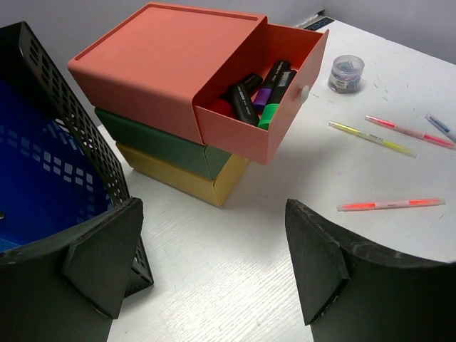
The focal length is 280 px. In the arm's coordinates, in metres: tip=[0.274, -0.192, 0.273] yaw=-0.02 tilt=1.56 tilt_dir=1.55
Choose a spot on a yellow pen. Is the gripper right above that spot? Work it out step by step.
Yellow pen: at (400, 149)
Where the gripper would land: (243, 317)
Error right in the image ≈ 0.278 m
Error up in the image ≈ 0.249 m
Image right, in the arm's axes = (cos(yaw), sin(yaw)) = (cos(-0.02), sin(-0.02)) = (1.000, -0.020)
Image up, in the arm's axes = (-sin(yaw), cos(yaw)) = (0.020, 1.000)
Move = error right × image right + error up × image up = 0.278 × (1.000, -0.020) + 0.249 × (0.020, 1.000) = (0.283, 0.243) m
Goal = tip + move = (0.274, -0.192) + (0.283, 0.243) = (0.557, 0.051) m
Length of the move = √(0.283² + 0.243²) = 0.373 m
Lined up (within 0.02 m)? 0.373 ≥ 0.02, so no
